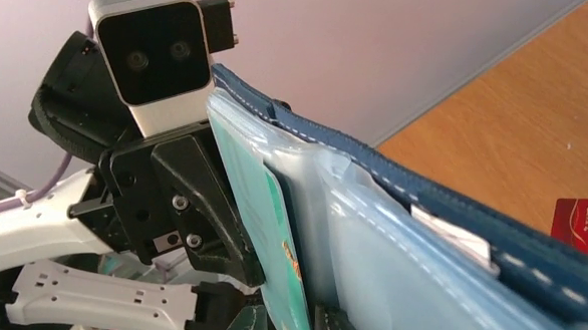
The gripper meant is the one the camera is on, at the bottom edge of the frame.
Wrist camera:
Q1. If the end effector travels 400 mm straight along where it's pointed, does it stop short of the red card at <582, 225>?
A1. No.

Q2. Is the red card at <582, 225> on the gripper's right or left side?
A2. Right.

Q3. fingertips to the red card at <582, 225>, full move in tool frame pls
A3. 300 mm right, 139 mm down and 277 mm forward.

